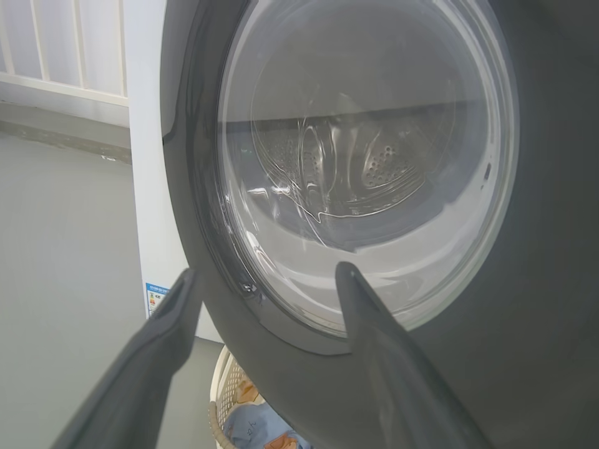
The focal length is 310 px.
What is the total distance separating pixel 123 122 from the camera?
4.665 ft

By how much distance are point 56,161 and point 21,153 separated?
6.33 inches

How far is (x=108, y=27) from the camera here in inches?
44.84

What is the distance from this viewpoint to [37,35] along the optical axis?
3.777 ft

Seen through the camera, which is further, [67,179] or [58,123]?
[58,123]

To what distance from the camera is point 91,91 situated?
49.47 inches

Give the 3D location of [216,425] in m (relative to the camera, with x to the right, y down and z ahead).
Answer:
(-0.103, 0.253, 0.363)

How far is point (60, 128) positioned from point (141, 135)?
4.035 ft

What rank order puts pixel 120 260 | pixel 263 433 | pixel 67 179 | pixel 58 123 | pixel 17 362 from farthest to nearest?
1. pixel 58 123
2. pixel 67 179
3. pixel 120 260
4. pixel 17 362
5. pixel 263 433

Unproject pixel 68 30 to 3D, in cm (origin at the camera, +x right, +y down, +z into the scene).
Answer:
(-89.9, -76.2, 114.1)

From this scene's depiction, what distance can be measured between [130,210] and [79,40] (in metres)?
0.767

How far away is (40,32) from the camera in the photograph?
1145 mm

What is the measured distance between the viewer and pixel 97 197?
1.013 meters

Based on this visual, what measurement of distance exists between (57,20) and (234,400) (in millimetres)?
1511

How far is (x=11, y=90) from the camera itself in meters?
1.336

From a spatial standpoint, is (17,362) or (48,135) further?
(48,135)

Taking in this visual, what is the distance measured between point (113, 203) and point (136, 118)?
2.393 feet

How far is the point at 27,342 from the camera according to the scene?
0.527m

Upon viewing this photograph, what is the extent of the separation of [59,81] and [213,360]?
1395 millimetres

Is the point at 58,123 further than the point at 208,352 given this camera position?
Yes

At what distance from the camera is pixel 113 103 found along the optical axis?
4.191ft

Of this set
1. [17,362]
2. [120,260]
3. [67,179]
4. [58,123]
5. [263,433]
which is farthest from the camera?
[58,123]

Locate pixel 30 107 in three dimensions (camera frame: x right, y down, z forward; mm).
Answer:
(-1295, -570, 1387)
